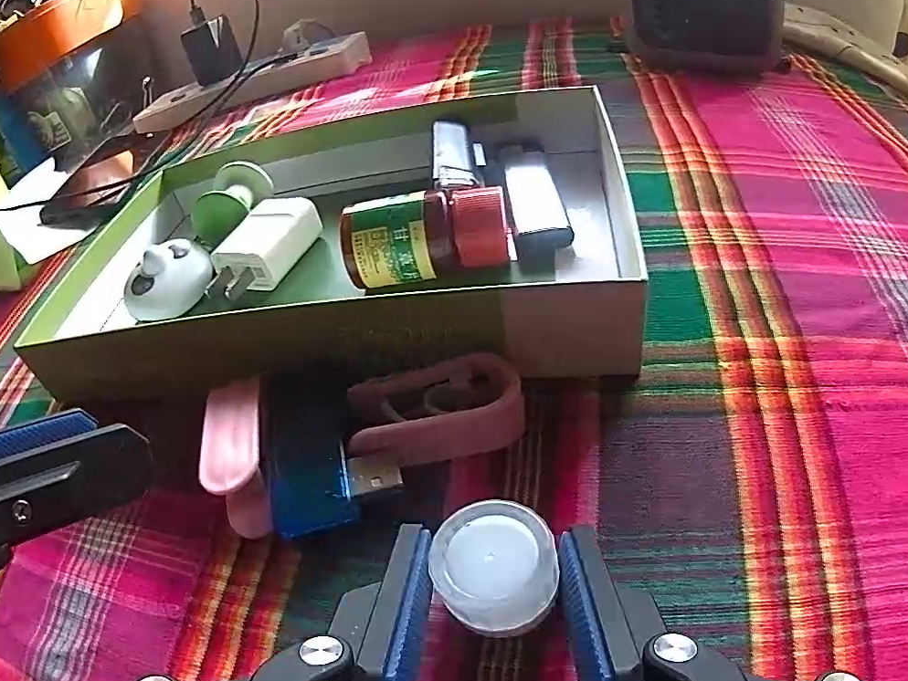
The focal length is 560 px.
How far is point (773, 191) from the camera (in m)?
0.21
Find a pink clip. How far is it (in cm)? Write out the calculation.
Position in the image: (465, 404)
Opposite edges: (372, 423), (521, 395)
Size in pixels = sqrt((521 - 372)**2 + (423 - 395)**2) = 152 px
Physical size ~ 4.0 cm
Distance = focal length * physical size / size in pixels = 560 * 4.0 / 152 = 14.7 cm
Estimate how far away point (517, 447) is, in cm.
15.0
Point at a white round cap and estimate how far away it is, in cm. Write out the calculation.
Position in the image: (490, 561)
Opposite edges: (493, 500), (493, 635)
Size in pixels = 635 - 500 = 135 px
Physical size ~ 2.8 cm
Distance = focal length * physical size / size in pixels = 560 * 2.8 / 135 = 11.6 cm
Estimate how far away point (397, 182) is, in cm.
25.5
